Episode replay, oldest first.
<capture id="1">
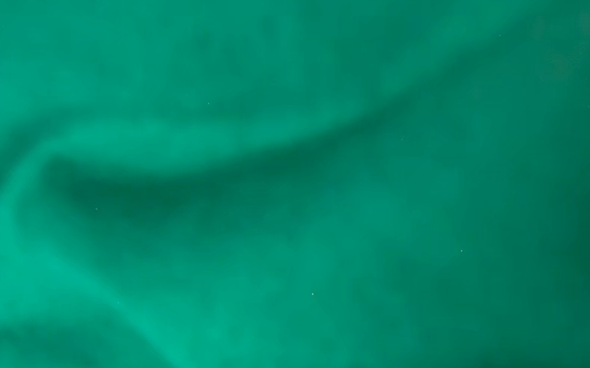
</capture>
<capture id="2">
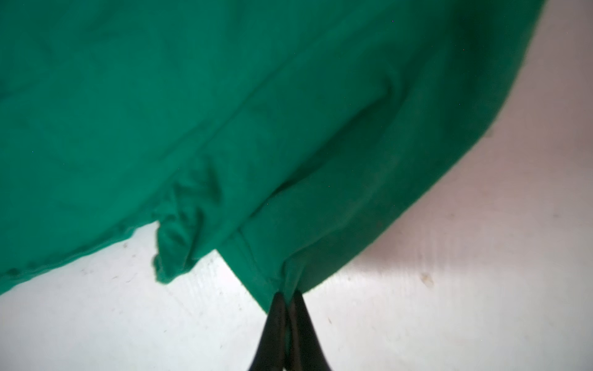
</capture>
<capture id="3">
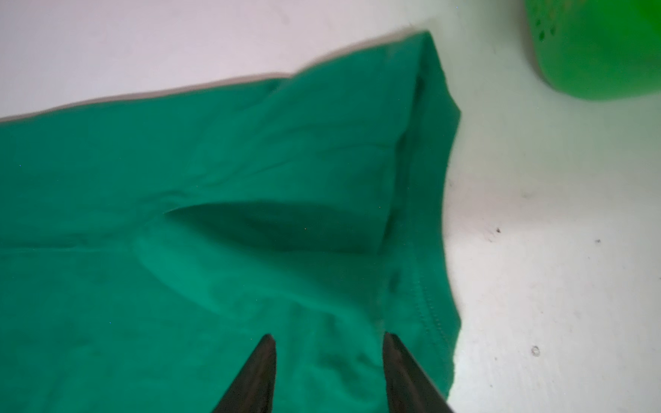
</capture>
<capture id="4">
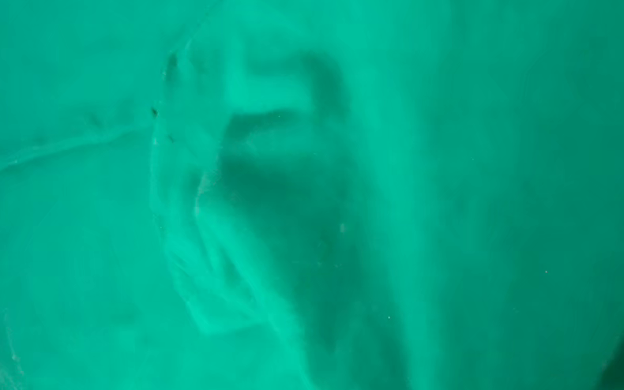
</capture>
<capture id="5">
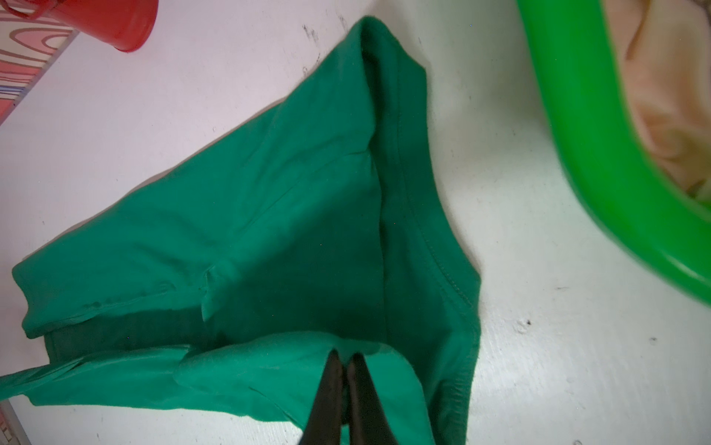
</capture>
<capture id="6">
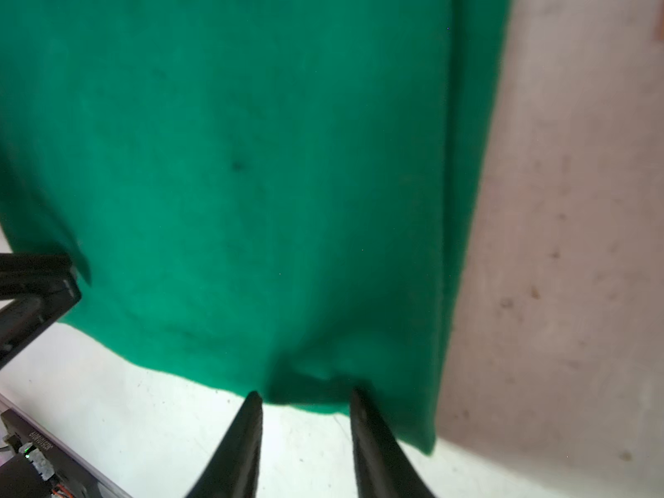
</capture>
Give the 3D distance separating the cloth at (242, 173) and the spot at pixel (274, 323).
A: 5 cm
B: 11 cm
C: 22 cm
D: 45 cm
A
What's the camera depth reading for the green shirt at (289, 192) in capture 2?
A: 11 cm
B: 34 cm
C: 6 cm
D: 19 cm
A
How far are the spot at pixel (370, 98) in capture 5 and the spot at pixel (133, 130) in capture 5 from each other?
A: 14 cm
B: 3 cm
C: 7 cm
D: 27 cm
D
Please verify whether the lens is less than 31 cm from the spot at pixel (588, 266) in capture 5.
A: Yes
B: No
A
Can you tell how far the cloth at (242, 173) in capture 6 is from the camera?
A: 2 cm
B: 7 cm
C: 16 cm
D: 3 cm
B
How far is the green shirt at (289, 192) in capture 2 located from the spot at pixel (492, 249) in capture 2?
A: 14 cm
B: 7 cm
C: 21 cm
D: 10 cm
D
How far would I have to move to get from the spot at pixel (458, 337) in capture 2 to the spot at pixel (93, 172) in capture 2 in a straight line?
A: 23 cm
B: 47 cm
A
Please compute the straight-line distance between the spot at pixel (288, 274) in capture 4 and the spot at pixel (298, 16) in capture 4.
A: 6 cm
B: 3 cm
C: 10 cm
A
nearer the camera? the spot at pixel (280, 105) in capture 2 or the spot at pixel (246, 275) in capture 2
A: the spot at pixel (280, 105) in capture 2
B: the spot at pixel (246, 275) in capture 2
A
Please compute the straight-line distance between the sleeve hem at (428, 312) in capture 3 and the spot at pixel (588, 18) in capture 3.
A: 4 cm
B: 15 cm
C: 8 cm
B
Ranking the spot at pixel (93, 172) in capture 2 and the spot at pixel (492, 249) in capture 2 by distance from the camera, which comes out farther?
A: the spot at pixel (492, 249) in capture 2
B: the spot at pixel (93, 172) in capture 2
B
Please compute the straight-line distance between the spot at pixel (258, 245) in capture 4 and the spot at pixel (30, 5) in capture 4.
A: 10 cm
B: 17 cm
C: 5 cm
B
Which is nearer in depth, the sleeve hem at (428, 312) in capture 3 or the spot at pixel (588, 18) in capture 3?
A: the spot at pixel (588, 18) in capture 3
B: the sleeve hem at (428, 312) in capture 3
A
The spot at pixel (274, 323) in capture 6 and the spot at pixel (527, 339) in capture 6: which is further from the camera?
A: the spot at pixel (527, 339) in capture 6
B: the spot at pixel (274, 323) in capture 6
B
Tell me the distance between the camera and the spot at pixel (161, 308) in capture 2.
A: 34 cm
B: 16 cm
B
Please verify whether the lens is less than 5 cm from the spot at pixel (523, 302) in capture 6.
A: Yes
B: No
B
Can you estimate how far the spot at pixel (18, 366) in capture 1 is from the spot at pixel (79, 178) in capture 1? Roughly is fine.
3 cm.
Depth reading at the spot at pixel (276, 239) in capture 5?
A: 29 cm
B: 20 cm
B
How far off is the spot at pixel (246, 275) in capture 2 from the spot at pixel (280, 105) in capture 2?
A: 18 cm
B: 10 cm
B
